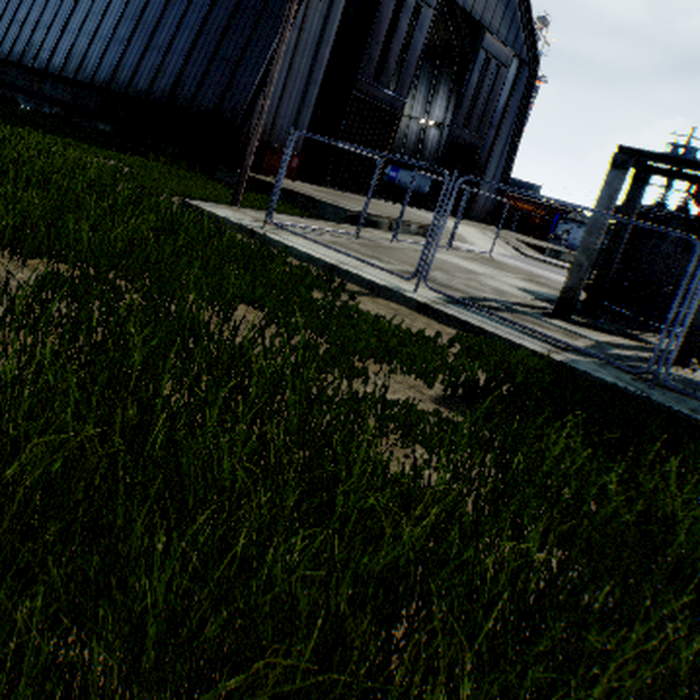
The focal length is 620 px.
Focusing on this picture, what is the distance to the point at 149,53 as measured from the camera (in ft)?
80.7

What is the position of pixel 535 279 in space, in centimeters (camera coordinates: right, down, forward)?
(575, -234, 2064)

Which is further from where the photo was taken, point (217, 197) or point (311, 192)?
point (311, 192)

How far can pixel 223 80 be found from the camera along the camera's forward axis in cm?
2229

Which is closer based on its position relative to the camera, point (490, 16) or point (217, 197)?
point (217, 197)

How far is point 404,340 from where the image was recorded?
766cm

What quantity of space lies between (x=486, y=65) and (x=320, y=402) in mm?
35807

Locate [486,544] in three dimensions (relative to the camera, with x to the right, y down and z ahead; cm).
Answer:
(70, 101, 370)

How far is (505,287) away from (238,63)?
13.6 meters

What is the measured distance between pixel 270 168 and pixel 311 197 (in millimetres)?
3544

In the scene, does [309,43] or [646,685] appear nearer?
[646,685]

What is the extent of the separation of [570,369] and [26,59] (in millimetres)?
32571

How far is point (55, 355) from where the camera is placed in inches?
146

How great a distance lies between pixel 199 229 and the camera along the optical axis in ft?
33.0

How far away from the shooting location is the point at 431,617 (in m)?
2.56

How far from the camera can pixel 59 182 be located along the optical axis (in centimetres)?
899

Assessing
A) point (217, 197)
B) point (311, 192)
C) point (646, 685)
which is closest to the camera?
point (646, 685)

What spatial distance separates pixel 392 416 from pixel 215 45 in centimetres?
2196

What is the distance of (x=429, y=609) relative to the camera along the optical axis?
2566 mm

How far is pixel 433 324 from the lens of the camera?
393 inches

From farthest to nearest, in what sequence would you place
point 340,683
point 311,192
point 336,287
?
point 311,192
point 336,287
point 340,683

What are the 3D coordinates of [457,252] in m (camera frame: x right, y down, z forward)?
(3.59, -3.41, 21.70)

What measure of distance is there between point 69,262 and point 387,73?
82.7 ft
